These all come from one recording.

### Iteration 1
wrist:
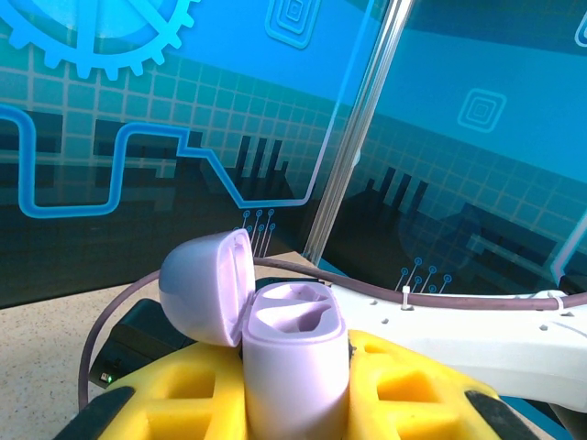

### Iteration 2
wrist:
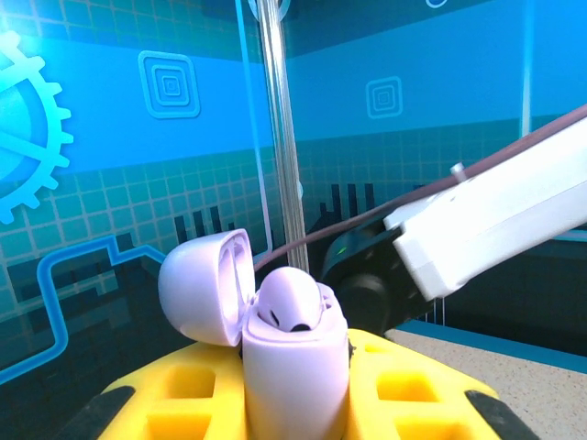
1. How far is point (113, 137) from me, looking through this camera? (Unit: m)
Roughly 0.579 metres
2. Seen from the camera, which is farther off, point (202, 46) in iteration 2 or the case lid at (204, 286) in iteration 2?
Point (202, 46) in iteration 2
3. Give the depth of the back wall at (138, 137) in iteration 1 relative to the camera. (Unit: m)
Roughly 0.552 metres
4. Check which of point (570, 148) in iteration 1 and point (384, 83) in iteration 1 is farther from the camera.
Point (384, 83) in iteration 1
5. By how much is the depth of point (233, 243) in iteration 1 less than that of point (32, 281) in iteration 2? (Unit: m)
0.420 metres
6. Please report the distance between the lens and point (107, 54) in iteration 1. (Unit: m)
Roughly 0.475 metres
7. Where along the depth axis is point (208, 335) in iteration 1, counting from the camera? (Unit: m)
Roughly 0.067 metres
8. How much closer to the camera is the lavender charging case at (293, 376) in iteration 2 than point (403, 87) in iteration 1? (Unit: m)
0.751 metres
